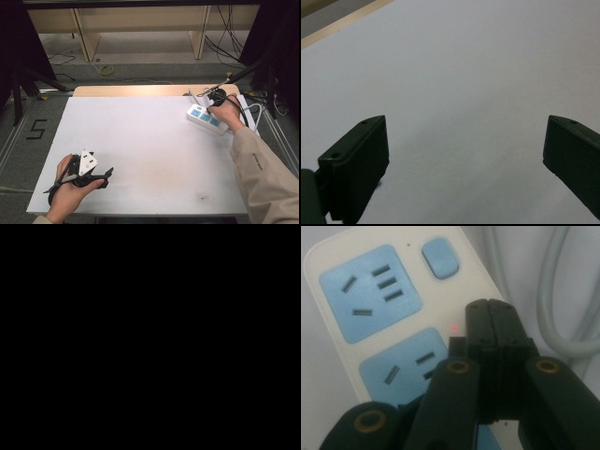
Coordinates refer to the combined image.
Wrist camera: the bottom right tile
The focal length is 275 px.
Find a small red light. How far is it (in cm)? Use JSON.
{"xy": [455, 327], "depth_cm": 11.2}
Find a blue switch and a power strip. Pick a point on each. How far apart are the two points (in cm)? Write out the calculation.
Blue switch: pixel (440, 259), depth ~ 11.7 cm
Power strip: pixel (386, 317), depth ~ 11.4 cm
Difference in the image plane ~ 3.3 cm
Depth difference = 11.7 - 11.4 = 0.3 cm
Total distance = sqrt(difference in the image plane**2 + depth difference**2) = sqrt(3.3**2 + 0.3**2) = 3.3 cm
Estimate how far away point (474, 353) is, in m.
0.077
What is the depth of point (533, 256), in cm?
15.9
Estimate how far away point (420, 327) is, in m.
0.112
